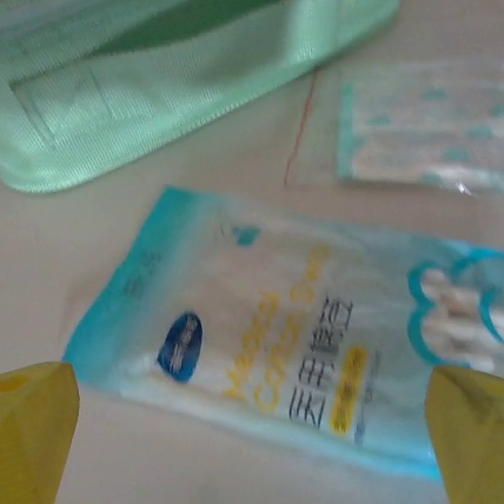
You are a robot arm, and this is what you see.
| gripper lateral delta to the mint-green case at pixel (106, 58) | Left by 0.057 meters |
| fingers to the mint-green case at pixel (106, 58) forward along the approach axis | 0.118 meters |
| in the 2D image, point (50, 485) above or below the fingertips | Below |
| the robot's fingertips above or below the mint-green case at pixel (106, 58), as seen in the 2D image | Below |
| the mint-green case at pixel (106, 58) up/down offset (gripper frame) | Up by 0.049 meters |
